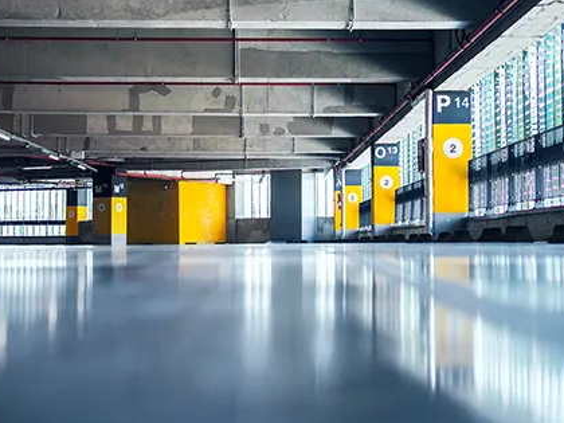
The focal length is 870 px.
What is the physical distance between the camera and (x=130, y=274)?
410 centimetres

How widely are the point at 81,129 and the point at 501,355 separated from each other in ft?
72.8

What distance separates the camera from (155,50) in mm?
14547

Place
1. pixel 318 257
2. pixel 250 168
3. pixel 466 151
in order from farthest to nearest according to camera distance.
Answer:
pixel 250 168 > pixel 466 151 > pixel 318 257

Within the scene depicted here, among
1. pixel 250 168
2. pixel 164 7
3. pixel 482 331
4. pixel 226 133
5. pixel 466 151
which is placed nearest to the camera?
pixel 482 331

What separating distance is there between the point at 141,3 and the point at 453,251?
5.30m

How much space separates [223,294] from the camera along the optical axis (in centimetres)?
254

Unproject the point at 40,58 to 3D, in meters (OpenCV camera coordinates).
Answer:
(-4.01, -2.55, 14.47)

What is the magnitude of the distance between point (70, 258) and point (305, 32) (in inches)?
341

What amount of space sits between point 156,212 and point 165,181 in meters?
1.49

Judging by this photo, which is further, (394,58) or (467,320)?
(394,58)

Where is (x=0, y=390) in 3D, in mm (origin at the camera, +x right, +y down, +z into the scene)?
(-300, 190, 949)

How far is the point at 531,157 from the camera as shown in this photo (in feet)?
51.3

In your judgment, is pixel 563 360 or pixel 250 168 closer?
pixel 563 360

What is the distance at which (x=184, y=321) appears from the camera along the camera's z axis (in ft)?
5.71

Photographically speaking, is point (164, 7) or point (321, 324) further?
point (164, 7)

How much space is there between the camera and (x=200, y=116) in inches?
864

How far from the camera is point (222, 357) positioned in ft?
3.93

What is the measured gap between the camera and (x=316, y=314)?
6.02 ft

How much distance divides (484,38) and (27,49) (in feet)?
24.5

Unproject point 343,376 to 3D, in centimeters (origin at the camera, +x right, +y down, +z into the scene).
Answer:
(7, 19, 101)

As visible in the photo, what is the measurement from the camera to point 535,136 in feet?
51.0

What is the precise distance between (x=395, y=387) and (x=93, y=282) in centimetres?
253
